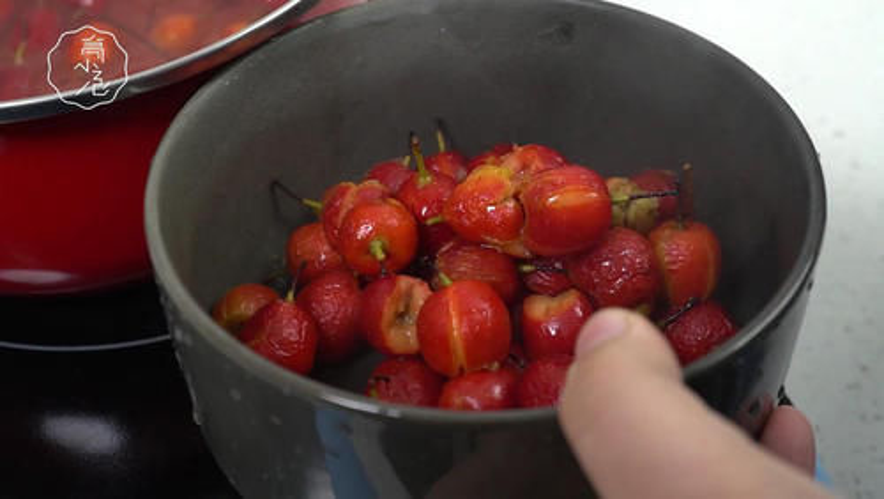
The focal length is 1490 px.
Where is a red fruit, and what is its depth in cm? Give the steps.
Position in the image: (617, 271)
Endpoints: (568, 266), (658, 275)
Apparent size = sqrt((658 - 568)^2 + (275 - 266)^2) = 90 px
Real size ≈ 2.1 cm
Depth = focal length * real size / apparent size = 1490 * 2.1 / 90 = 34.8 cm
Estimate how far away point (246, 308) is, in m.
0.351
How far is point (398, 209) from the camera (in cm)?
35.7
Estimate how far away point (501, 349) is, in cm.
33.4
